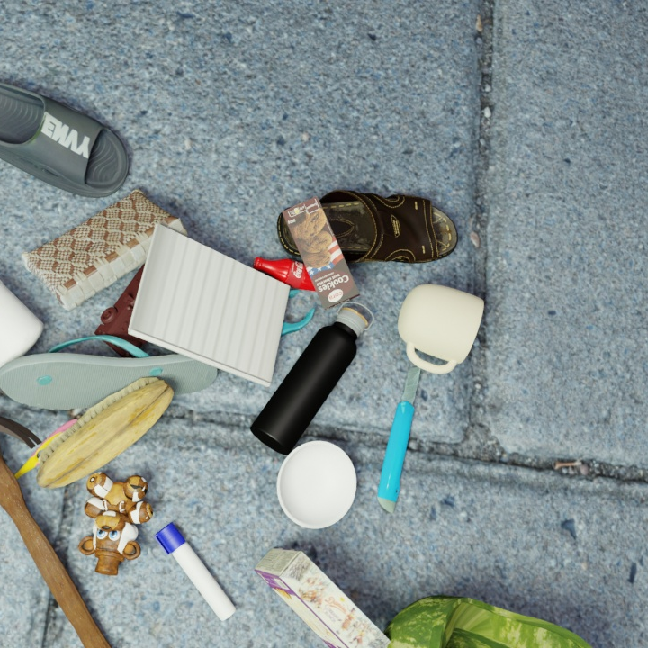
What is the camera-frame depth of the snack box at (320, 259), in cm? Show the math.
Edges: (298, 203), (341, 303)
Real size across the line of sight ≈ 14.4 cm
Apparent size = sqrt((341 - 298)^2 + (303 - 203)^2) = 109 px
Focal length ≈ 830 px
Distance = focal length * real size / apparent size = 830 * 14.4 / 109 = 109.7 cm
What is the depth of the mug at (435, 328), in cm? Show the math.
Edges: (439, 285), (439, 373)
Real size across the line of sight ≈ 12.2 cm
Apparent size = 373 - 285 = 88 px
Distance = focal length * real size / apparent size = 830 * 12.2 / 88 = 115.1 cm
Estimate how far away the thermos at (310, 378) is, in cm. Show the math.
Edges: (364, 306), (266, 445)
Real size across the line of sight ≈ 22.6 cm
Apparent size = sqrt((364 - 266)^2 + (445 - 306)^2) = 170 px
Distance = focal length * real size / apparent size = 830 * 22.6 / 170 = 110.3 cm
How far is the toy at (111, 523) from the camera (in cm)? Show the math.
Edges: (105, 473), (105, 575)
Real size across the line of sight ≈ 12.2 cm
Apparent size = 575 - 473 = 102 px
Distance = focal length * real size / apparent size = 830 * 12.2 / 102 = 99.3 cm
